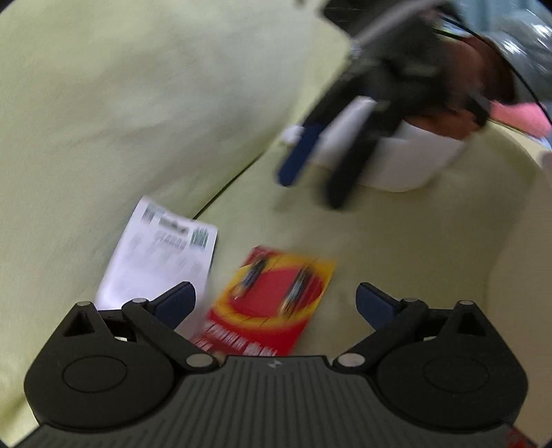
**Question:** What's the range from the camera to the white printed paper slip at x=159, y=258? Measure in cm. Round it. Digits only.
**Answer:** 21

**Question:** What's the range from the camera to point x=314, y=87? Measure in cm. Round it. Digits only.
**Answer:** 44

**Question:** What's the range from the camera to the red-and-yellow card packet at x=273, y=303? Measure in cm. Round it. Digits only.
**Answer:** 17

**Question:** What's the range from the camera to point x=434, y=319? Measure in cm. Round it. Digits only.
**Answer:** 8

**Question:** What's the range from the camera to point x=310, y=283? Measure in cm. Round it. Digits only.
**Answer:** 18

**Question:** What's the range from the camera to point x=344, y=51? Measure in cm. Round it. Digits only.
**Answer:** 46

